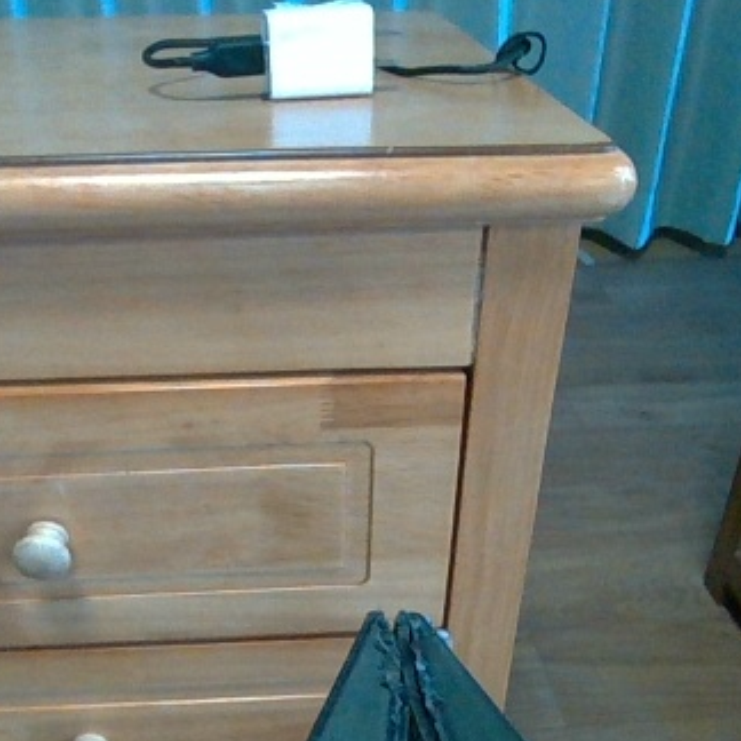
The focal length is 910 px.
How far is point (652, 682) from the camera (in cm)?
76.3
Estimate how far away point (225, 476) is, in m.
0.399
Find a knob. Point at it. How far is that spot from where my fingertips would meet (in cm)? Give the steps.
Where the fingertips would meet: at (371, 636), depth: about 10.0 cm
Knob: at (40, 556), depth: about 39.0 cm
Ahead = object depth - fingertip depth = 39.0 - 10.0 = 29.0 cm
Right of the fingertips: about -11.9 cm
Down from the fingertips: about 3.1 cm
Distance = sqrt(ahead^2 + right^2 + down^2) = sqrt(29.0^2 + (-11.9)^2 + 3.1^2) = 31.5 cm
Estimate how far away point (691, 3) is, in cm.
143.0
